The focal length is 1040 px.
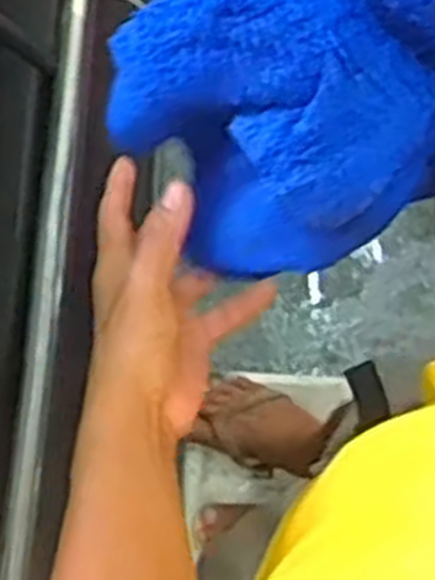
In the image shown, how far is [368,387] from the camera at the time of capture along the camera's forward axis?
78.4 centimetres

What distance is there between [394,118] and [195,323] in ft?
0.761

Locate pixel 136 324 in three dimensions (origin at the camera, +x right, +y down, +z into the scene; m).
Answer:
(-0.043, 0.018, 0.548)

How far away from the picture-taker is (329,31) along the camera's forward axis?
16.67 inches

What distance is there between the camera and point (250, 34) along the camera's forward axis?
1.425 ft

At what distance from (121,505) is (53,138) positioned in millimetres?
451

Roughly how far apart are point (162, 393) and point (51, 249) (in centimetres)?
35.9

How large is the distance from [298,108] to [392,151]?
43 mm

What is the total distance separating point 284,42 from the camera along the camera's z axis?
1.408 feet

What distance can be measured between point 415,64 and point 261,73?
2.55 inches

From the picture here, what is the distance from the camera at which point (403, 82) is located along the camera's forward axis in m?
0.439

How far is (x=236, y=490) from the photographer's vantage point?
4.702 feet

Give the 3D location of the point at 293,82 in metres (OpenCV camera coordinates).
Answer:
(0.032, -0.088, 0.436)

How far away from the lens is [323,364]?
195.4 cm

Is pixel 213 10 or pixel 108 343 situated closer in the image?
pixel 213 10

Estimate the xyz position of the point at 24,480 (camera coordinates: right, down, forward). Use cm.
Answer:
(-15.4, 15.1, 83.0)

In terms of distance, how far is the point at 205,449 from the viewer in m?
1.438

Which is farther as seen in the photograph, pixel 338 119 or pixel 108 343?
pixel 108 343

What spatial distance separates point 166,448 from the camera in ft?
1.845
